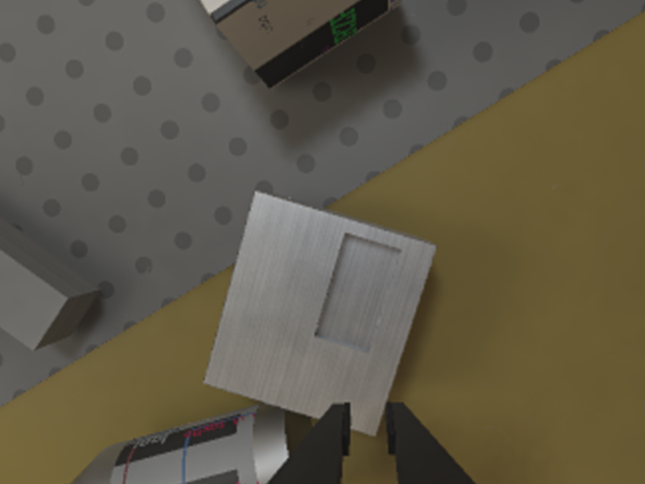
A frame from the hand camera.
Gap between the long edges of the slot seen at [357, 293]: 2 cm
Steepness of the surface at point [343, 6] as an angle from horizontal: 90°
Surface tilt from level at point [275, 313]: 0°
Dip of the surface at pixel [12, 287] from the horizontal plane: 0°
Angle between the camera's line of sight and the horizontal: 83°
